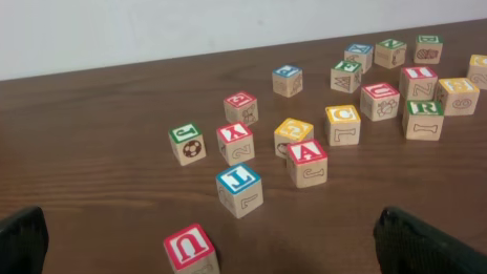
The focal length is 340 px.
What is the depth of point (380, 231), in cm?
9.4
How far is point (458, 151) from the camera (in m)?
0.323
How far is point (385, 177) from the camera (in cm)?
31.1
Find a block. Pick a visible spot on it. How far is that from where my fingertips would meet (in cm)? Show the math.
Where the fingertips would meet: at (204, 226), depth: about 9.5 cm
Block: at (188, 246), depth: about 24.7 cm
Forward = object depth - fingertip depth = 24.7 - 9.5 = 15.2 cm
Right of the fingertips: about -1.4 cm
Down from the fingertips: about 6.8 cm
Distance = sqrt(forward^2 + right^2 + down^2) = sqrt(15.2^2 + (-1.4)^2 + 6.8^2) = 16.7 cm
